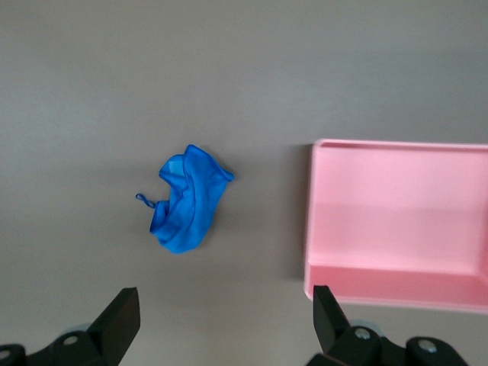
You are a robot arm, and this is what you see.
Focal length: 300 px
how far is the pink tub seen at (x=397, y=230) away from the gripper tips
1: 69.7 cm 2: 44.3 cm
2: 44.3 cm
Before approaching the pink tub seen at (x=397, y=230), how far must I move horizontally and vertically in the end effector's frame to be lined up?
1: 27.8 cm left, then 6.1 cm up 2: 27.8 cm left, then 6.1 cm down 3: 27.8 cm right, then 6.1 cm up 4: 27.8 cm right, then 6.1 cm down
4: 27.8 cm right, then 6.1 cm down
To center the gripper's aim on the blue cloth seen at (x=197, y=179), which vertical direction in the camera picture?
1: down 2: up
2: up
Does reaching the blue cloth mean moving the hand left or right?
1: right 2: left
2: left
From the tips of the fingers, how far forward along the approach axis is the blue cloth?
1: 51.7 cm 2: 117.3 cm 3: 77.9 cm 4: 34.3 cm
4: 34.3 cm
